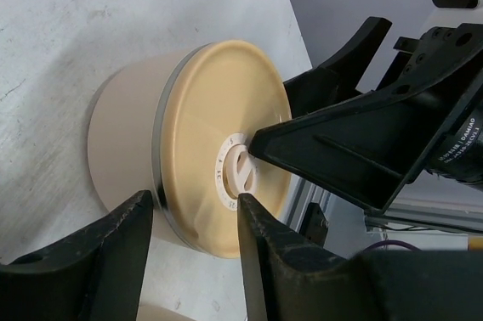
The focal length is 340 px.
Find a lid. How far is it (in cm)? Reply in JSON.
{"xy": [228, 94], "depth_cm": 16.8}
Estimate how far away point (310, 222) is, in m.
0.437
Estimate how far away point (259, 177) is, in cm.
19.5
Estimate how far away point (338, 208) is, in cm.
53.4
